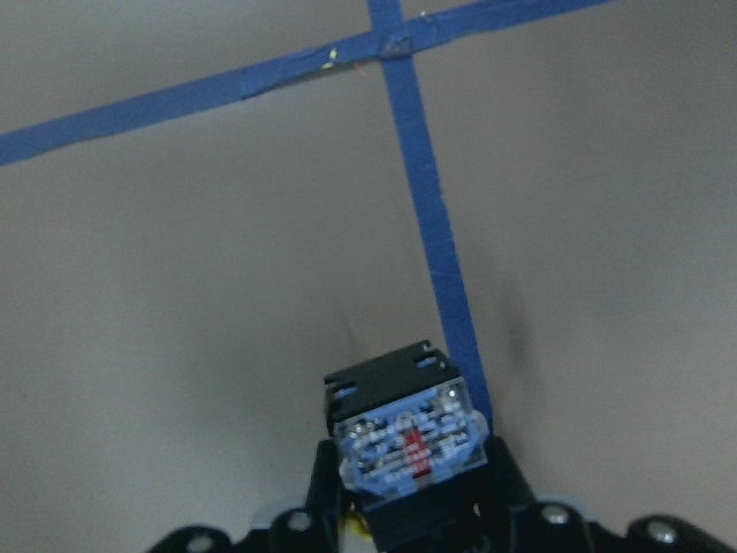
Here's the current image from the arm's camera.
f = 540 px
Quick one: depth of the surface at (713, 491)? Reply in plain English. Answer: 0.180 meters, roughly.
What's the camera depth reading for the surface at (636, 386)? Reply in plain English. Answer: The surface at (636, 386) sits about 0.177 meters away.
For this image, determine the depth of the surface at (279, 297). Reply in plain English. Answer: The camera is 0.177 meters from the surface at (279, 297).
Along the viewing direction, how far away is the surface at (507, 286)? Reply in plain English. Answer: Somewhere near 0.174 meters.
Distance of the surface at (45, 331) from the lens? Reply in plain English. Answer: 0.180 meters.
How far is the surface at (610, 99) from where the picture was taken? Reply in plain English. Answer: The surface at (610, 99) sits about 0.168 meters away.
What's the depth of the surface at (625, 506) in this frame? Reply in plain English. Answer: Somewhere near 0.181 meters.
